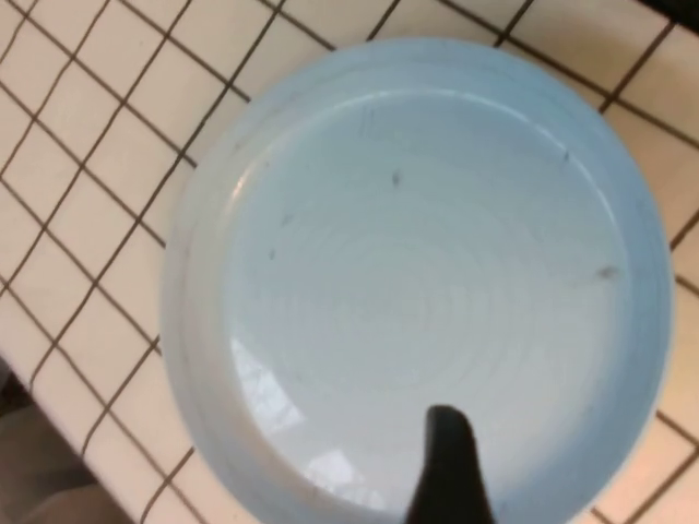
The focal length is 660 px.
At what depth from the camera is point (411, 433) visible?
29.4 centimetres

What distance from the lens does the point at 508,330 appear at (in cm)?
27.7

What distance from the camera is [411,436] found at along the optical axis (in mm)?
294

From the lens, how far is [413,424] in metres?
0.294
